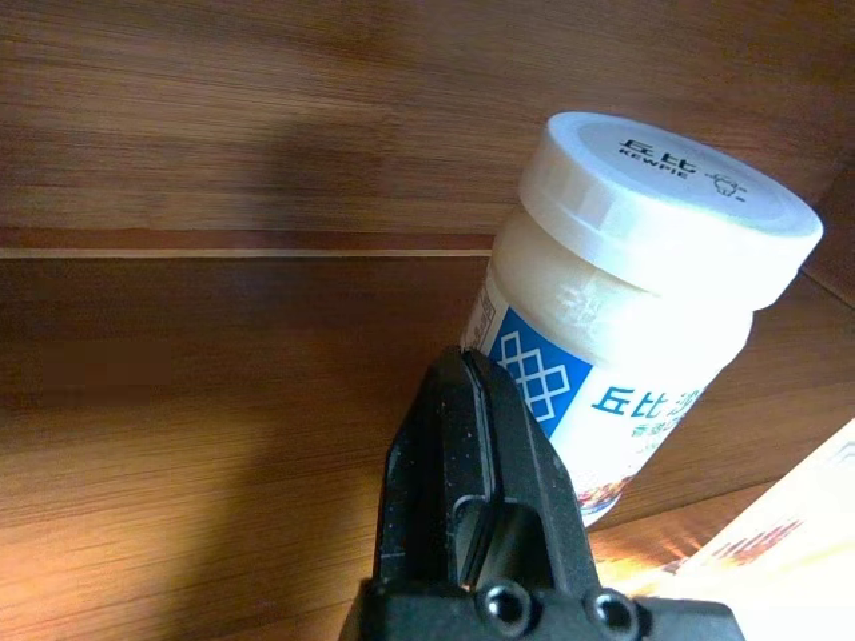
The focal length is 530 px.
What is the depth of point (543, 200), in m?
0.088
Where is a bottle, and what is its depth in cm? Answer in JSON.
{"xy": [643, 250], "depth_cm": 8.4}
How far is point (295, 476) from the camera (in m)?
0.141
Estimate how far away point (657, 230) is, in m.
0.083
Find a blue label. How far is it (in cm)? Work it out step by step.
Location: (551, 374)
Endpoints: (493, 346), (570, 401)
Span in pixels = √((570 − 493)² + (401 − 346)²) = 95 px
Actual span ≈ 1.8 cm
Distance = focal length × actual span ÷ span in pixels = 530 × 1.8 ÷ 95 = 10.0 cm
